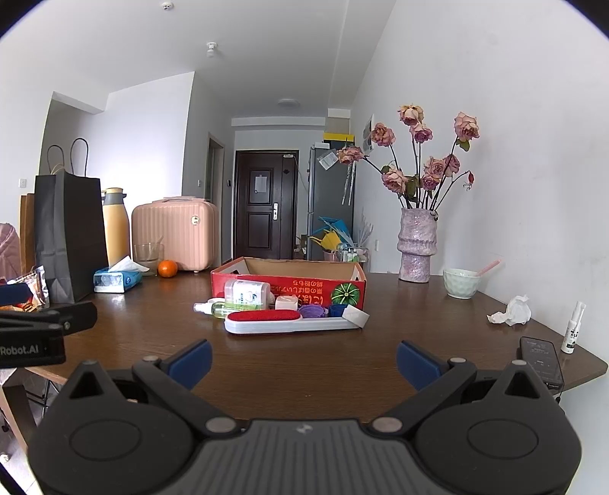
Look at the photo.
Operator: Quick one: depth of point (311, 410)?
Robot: Approximately 27 centimetres.
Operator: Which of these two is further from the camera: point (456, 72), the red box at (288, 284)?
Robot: Point (456, 72).
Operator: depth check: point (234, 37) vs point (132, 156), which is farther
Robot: Point (132, 156).
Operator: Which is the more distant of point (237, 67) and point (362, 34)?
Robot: Point (237, 67).
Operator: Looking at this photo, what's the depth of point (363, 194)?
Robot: Approximately 281 centimetres.
